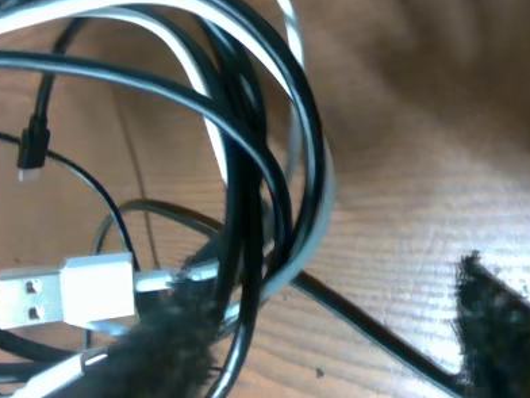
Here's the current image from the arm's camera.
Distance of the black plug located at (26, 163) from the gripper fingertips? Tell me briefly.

approx 14.5 cm

